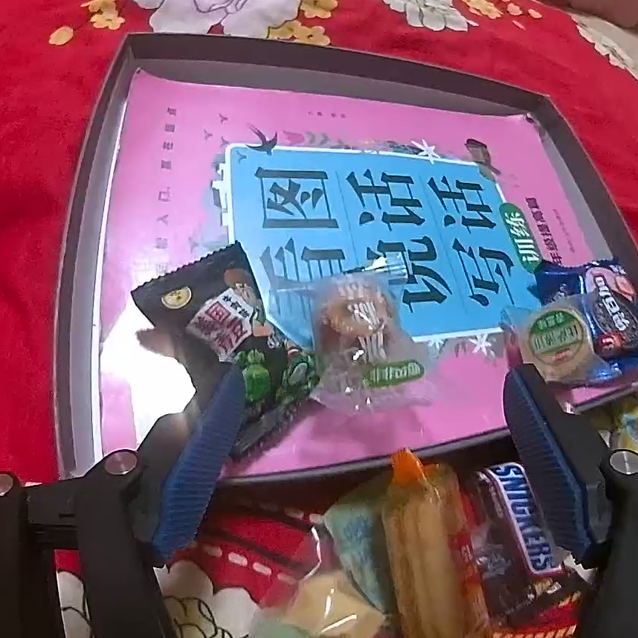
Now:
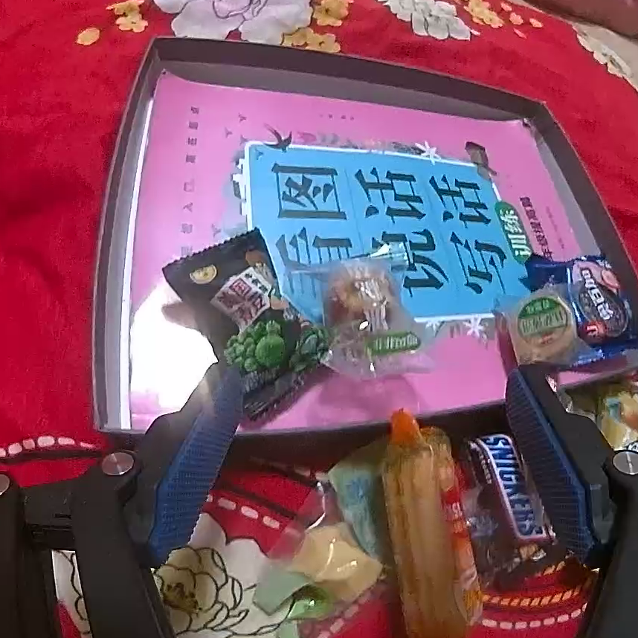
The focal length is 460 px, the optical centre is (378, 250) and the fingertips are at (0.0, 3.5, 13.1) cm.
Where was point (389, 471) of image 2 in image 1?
[391, 515]
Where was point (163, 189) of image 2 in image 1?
[137, 200]
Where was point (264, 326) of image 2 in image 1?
[246, 355]
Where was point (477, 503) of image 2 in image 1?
[487, 540]
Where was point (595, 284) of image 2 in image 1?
[609, 292]
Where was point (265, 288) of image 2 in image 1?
[246, 313]
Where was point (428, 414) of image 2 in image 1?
[433, 449]
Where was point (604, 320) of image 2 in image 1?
[620, 331]
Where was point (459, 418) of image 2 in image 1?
[467, 451]
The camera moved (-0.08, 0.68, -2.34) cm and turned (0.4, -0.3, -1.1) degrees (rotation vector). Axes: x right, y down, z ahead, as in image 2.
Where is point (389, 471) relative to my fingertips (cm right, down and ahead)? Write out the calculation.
Match in image 1: (391, 515)
Lens distortion: too large to triangulate
Depth ~ 15.3 cm
Right of the camera ~ 0.4 cm
Down from the camera ~ 8.0 cm
From the fingertips = (right, down, depth) - fingertips = (0.4, 8.0, 15.3) - (0.0, 3.5, 13.1) = (0.4, 4.5, 2.2) cm
If I closed now, would that point be between the fingertips? no
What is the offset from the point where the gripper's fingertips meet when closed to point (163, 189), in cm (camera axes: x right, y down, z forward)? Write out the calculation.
Match in image 1: (137, 200)
Lens distortion: too large to triangulate
Depth ~ 21.3 cm
Right of the camera ~ -10.9 cm
Down from the camera ~ -3.1 cm
From the fingertips = (right, down, depth) - fingertips = (-10.9, -3.1, 21.3) - (0.0, 3.5, 13.1) = (-10.9, -6.6, 8.2) cm
If I closed now, would that point be between the fingertips? no
